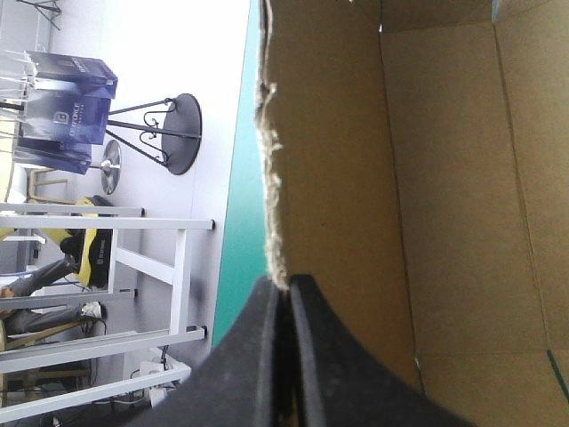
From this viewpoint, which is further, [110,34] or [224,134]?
[110,34]

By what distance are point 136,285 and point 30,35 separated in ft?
11.373

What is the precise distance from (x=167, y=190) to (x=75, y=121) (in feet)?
2.301

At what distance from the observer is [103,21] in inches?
150.04

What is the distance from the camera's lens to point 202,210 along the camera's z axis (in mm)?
2291

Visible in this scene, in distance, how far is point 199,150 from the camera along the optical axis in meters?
2.371

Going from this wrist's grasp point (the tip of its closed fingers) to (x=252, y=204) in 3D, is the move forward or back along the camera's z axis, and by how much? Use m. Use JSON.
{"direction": "forward", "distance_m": 0.512}

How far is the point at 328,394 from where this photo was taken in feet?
0.215

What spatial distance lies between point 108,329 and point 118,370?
0.451 m

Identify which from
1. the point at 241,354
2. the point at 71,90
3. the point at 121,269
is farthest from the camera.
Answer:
the point at 121,269

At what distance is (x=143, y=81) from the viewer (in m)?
3.025

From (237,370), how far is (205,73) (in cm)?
241.6

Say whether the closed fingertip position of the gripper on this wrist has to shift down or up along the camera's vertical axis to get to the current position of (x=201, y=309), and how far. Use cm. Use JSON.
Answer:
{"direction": "down", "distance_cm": 56.5}

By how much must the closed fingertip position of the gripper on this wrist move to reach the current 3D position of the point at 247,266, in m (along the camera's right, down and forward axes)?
(-0.050, 0.076, 0.511)

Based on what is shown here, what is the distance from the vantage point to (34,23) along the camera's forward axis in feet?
15.858

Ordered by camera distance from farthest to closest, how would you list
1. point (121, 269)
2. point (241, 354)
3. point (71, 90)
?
point (121, 269), point (71, 90), point (241, 354)

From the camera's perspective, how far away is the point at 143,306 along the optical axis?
2787mm

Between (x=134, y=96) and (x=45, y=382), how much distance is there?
2251 millimetres

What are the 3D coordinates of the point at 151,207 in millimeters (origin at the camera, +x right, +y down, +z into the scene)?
(-828, 103, 2816)

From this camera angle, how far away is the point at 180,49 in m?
2.632

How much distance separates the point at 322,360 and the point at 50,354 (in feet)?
6.536

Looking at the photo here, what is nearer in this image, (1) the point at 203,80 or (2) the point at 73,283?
(1) the point at 203,80

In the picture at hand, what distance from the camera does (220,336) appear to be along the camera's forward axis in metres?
0.649

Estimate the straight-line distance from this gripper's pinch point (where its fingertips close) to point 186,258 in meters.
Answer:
2.079

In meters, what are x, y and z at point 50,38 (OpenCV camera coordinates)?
(-2.605, -1.728, 5.015)

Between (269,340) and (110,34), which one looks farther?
(110,34)

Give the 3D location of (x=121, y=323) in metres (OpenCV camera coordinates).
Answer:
(-1.104, 0.911, 3.061)
